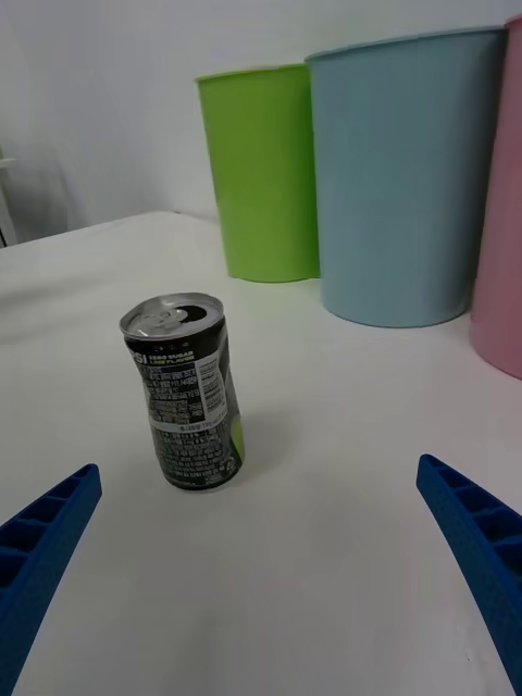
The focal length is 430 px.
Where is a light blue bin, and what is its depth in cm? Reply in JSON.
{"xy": [402, 156], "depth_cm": 31.4}
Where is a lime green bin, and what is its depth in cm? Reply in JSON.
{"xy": [260, 144], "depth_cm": 43.8}
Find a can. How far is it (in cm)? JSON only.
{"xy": [182, 353], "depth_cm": 20.1}
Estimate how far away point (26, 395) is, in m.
0.356
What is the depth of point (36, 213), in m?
1.920
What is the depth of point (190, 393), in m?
0.211
